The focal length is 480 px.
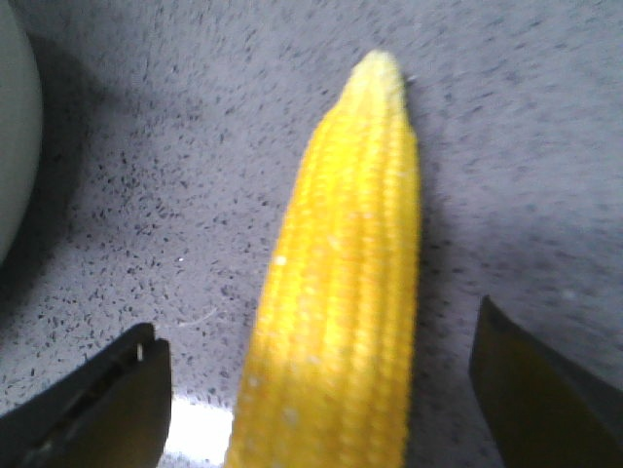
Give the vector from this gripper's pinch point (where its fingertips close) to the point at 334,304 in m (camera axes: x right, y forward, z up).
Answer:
(0.004, 0.020, 0.009)

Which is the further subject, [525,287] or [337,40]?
[337,40]

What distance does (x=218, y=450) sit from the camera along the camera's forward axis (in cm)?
17.4

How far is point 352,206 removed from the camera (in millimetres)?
147

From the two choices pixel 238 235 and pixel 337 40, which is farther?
pixel 337 40

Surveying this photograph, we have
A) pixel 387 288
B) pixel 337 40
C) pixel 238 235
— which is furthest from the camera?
pixel 337 40

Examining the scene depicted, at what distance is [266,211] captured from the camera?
0.655 feet

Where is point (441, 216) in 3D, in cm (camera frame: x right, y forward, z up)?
(5.1, 18.6, 0.2)

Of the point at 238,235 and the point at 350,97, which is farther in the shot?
the point at 238,235

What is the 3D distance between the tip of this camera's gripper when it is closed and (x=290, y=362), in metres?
0.019

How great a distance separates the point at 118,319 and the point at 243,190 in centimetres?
7.3

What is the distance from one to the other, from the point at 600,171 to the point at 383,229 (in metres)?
0.095

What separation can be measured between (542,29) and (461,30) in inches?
1.28

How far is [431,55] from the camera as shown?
8.22 inches

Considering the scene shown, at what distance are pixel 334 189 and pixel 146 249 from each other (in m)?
0.096

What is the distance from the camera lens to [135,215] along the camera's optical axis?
0.688 feet

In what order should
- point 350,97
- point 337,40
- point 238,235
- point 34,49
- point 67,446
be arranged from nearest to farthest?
point 67,446 → point 350,97 → point 238,235 → point 337,40 → point 34,49

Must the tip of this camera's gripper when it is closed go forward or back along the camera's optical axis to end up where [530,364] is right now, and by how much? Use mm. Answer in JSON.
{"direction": "back", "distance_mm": 28}

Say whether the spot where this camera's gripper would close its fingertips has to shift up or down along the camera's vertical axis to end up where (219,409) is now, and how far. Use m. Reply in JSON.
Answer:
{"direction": "down", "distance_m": 0.037}

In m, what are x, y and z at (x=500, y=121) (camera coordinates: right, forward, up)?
(0.077, 0.194, 0.041)

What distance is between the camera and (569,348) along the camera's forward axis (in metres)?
0.164

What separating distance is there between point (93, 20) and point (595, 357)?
269mm

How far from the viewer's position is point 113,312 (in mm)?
198

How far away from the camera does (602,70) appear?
7.59 inches

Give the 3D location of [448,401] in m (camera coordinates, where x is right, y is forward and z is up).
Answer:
(0.048, 0.166, -0.061)

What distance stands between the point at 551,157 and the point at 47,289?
213mm

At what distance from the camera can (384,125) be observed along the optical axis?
0.163m
